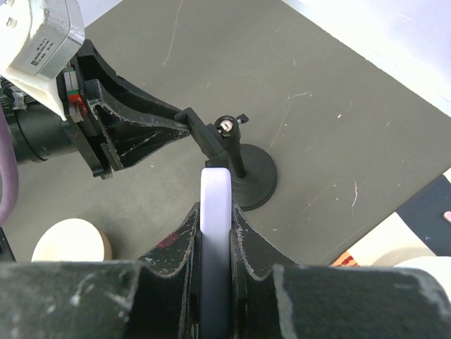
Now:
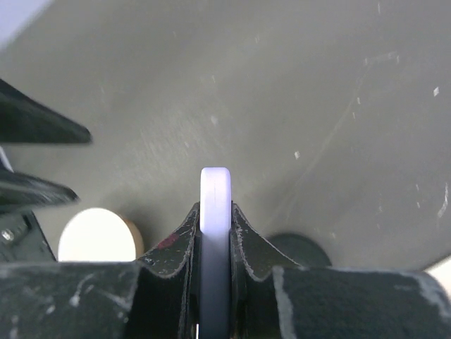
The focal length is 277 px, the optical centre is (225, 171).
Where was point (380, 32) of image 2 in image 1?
[297, 78]
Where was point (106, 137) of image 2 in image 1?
[82, 165]
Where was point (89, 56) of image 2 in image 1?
hidden
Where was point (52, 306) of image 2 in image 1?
on the gripper
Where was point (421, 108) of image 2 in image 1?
[331, 128]
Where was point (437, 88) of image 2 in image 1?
[340, 115]
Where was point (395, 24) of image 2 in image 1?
[307, 73]
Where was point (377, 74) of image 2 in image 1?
[297, 106]
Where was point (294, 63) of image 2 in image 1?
[236, 101]
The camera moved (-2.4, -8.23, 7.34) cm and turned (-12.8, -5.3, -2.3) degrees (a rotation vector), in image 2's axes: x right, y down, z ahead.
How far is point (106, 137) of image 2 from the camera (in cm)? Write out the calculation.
Match in image 1: (82, 165)
Lens distortion: small
Corrected for the turn = (82, 165) rotated by (12.8, 5.3, 2.3) degrees = (111, 98)
Disparity in y = 98 - 137 = -39 px
Pixels from centre = 98 - 171 = -73 px
Depth = (focal length × move down - pixels from centre × move ahead) / disparity = (277 × (-8.23) - (-73) × 7.34) / (-39) = (-2279.71 - (-535.82)) / (-39) = -1743.89 / (-39) = 44.7 cm
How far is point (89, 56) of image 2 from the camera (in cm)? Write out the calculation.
Match in image 1: hidden, so can't triangulate
Estimated depth ≈ 47.9 cm
